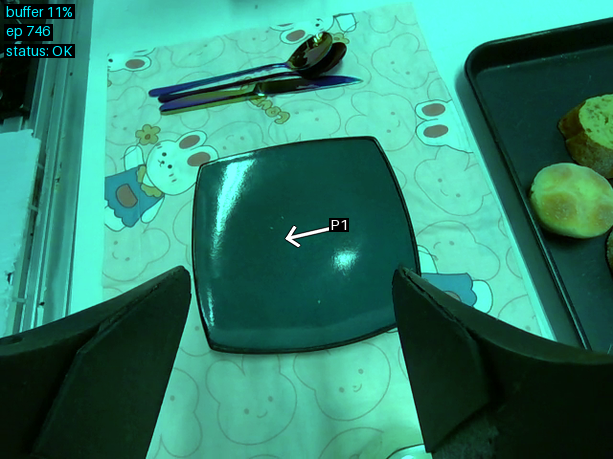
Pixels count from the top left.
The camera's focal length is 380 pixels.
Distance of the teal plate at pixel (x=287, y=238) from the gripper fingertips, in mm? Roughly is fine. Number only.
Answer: 174
